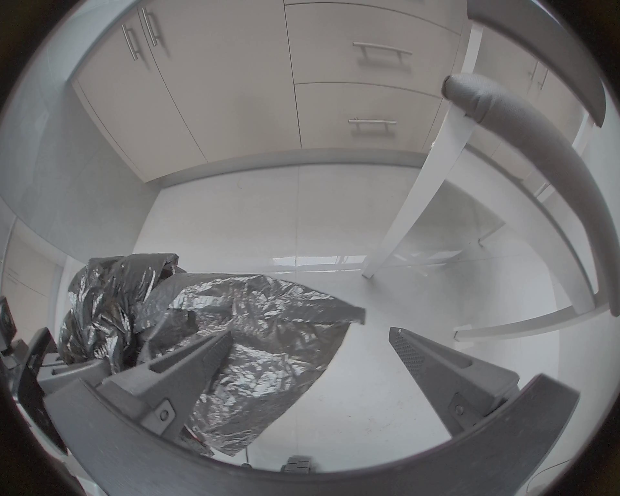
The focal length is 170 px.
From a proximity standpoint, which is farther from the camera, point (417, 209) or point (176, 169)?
point (176, 169)

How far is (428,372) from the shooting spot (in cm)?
5.5

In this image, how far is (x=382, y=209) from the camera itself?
54.1cm

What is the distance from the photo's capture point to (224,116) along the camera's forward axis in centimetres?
40.0

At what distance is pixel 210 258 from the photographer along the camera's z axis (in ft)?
1.64

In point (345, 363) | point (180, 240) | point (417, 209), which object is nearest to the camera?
point (417, 209)

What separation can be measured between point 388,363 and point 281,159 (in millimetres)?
788

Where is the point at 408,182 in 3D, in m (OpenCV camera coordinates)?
(0.398, -0.266, 0.591)

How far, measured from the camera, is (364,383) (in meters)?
0.33

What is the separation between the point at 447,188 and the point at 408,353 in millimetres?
808

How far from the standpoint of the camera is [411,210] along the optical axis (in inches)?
7.52

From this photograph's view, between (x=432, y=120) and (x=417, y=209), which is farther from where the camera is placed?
(x=432, y=120)

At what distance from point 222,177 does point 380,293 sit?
77.3 cm

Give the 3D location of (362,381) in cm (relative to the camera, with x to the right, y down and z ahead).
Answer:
(12.8, 32.1, 33.0)

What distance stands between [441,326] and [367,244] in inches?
12.75

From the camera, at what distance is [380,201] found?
55.6 centimetres

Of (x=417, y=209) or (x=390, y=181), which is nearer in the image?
(x=417, y=209)

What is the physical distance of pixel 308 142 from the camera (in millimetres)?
513

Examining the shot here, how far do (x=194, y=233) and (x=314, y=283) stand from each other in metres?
0.48

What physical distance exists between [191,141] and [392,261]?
788 millimetres

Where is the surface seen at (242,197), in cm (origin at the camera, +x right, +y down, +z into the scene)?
(-25.8, -19.6, 60.2)

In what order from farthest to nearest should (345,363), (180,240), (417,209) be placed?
(180,240), (345,363), (417,209)

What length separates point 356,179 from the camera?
1.990 feet
